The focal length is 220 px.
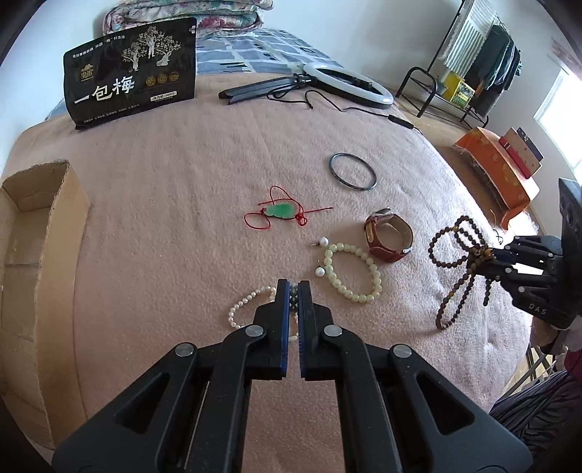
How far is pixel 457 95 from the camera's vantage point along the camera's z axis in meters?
1.33

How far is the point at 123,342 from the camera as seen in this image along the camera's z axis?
12.3cm

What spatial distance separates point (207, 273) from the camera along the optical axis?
17.3cm

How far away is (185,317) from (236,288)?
0.159 feet

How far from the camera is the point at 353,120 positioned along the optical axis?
37.5 centimetres

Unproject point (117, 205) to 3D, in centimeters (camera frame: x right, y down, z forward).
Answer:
(-18.3, -2.6, 18.2)

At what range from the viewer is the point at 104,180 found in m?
0.19

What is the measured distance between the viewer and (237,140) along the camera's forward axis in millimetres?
269

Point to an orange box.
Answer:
[499,174]

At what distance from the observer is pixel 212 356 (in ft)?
0.21

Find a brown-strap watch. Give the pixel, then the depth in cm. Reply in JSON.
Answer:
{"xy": [389, 236], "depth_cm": 24.0}

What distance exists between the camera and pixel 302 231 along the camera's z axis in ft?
0.71

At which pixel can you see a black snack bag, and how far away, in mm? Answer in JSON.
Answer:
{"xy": [130, 73], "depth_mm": 213}

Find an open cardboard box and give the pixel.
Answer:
(33,262)

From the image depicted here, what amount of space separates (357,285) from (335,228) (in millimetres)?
63

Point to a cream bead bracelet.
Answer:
(355, 273)

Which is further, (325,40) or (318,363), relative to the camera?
(325,40)

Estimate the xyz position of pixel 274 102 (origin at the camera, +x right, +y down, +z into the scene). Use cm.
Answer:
(-3.0, -22.1, 34.6)

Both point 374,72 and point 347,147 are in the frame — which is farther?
point 374,72

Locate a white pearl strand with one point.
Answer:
(241, 303)

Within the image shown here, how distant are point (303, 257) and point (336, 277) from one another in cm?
3.5

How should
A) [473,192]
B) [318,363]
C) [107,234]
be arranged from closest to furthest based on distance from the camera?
[318,363] < [107,234] < [473,192]

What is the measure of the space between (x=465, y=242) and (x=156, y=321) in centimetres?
40.3
